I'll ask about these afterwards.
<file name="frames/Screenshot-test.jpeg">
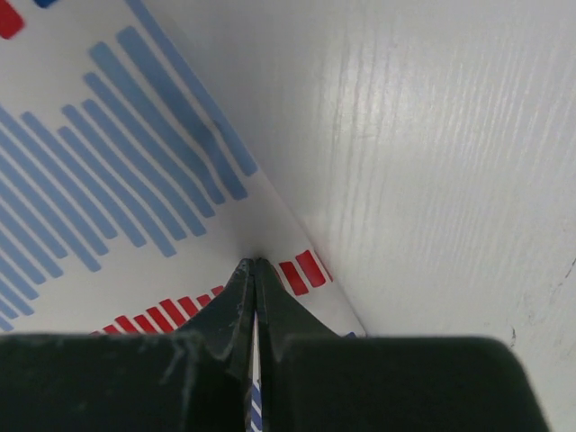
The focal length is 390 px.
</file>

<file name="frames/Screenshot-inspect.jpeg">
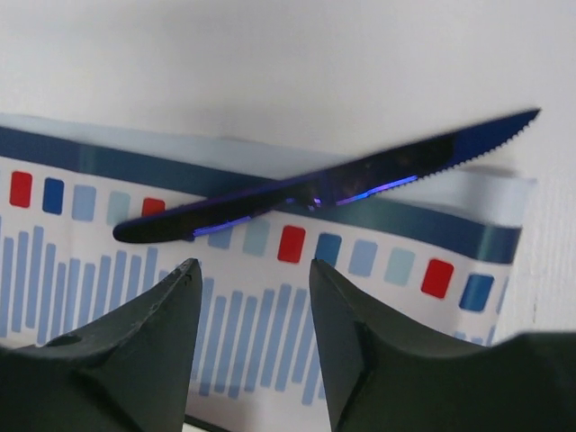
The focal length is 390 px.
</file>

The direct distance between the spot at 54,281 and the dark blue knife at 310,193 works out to 14.9 cm.
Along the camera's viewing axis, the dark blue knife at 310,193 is 19.9 cm out.
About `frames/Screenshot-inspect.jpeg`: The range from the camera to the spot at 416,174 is 19.7 cm.
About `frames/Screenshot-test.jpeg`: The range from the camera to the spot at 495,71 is 12.5 cm.
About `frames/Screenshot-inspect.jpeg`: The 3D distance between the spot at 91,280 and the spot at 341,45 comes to 17.9 cm.
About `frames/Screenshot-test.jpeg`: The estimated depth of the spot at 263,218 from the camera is 14.4 cm.
